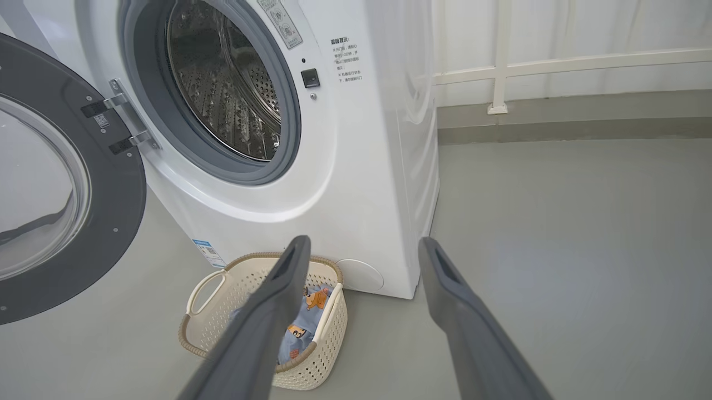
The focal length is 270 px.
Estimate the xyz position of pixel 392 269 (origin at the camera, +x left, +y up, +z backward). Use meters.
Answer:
(-0.069, -0.131, -0.512)

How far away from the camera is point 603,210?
26.10 inches

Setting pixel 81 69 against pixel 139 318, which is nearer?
pixel 81 69

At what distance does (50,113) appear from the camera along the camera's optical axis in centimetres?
40.5

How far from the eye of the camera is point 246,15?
0.335 m

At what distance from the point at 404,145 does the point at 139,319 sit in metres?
0.801

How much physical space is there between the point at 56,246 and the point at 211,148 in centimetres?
30.5

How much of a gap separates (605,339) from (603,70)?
1.022 meters

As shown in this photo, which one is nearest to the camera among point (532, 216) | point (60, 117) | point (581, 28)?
point (60, 117)

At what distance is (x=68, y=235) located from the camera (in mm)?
458

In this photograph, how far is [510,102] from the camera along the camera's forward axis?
1150mm

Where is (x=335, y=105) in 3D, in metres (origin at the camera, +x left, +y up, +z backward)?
(0.025, 0.118, -0.350)

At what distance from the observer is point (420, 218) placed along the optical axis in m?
0.592

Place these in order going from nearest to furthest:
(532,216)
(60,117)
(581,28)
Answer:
(60,117)
(532,216)
(581,28)

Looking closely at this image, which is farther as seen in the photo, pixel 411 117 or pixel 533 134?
pixel 533 134

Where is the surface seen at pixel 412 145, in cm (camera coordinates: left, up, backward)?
(-9.9, 9.2, -48.3)

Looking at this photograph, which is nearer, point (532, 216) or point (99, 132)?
point (99, 132)

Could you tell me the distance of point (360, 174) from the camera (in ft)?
1.321

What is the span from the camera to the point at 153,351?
61.5 centimetres

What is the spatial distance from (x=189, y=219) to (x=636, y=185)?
113.9 cm

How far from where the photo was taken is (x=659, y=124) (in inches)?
32.16

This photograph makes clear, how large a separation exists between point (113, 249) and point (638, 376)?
2.989 ft

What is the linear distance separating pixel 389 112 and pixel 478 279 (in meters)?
0.424
